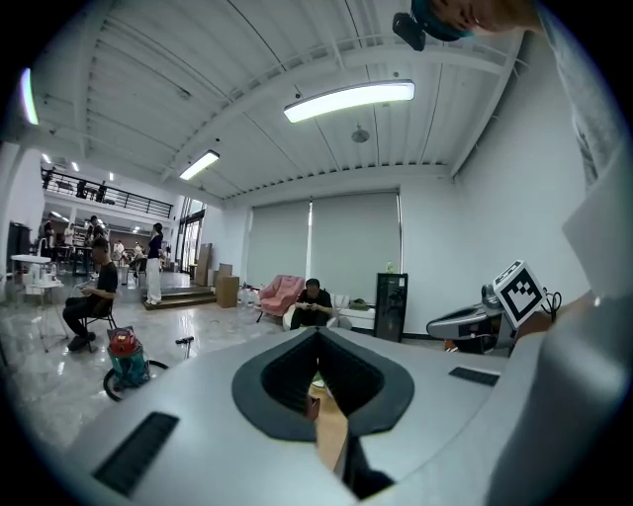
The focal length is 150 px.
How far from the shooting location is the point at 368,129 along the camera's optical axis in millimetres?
1573

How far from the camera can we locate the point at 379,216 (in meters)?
2.58

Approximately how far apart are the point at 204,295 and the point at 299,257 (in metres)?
2.68

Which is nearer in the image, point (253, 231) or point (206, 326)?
point (206, 326)

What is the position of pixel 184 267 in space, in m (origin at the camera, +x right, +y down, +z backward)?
(-4.788, 0.428, -4.468)

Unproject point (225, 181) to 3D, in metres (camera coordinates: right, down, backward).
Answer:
(-2.072, -1.727, -2.945)

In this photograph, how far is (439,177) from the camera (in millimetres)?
1979

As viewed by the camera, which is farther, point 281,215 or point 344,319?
point 281,215

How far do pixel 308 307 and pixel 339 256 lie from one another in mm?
1290

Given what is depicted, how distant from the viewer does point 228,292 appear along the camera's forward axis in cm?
314.2

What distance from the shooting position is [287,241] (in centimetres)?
328.5

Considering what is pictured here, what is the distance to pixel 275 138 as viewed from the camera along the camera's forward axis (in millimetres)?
1823

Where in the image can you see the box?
(314, 405)

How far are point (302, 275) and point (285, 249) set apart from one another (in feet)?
2.31

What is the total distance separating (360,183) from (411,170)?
948mm

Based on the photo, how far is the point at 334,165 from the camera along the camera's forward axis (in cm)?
246.7

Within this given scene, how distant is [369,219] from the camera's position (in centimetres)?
265.0

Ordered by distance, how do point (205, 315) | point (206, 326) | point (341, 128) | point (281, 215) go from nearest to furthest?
point (341, 128)
point (206, 326)
point (205, 315)
point (281, 215)
